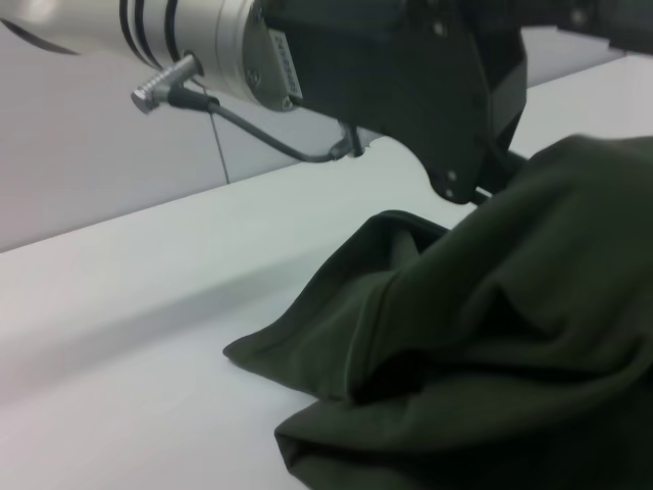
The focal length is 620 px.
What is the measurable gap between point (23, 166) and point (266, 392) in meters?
0.497

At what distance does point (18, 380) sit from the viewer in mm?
448

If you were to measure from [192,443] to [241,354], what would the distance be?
0.272 ft

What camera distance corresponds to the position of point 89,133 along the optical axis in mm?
742

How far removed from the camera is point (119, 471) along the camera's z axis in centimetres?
33.9

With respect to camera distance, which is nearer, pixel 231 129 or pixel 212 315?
pixel 212 315

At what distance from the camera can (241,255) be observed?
59.4 cm

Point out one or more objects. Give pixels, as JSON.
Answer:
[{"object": "shirt", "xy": [490, 337]}]

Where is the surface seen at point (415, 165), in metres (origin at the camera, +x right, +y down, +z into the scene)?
(0.103, -0.100, 0.763)

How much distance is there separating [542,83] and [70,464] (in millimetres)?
972

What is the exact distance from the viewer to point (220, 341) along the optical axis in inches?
17.66

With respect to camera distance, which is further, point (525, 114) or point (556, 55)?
point (556, 55)

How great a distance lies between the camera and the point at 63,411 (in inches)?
15.80

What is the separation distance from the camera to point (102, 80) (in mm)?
734

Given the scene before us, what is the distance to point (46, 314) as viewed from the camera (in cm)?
54.4

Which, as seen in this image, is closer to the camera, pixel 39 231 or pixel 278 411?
pixel 278 411

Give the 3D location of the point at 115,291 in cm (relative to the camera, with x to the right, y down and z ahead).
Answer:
(-19.8, 4.1, 56.8)

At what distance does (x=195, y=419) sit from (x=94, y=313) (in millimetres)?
207
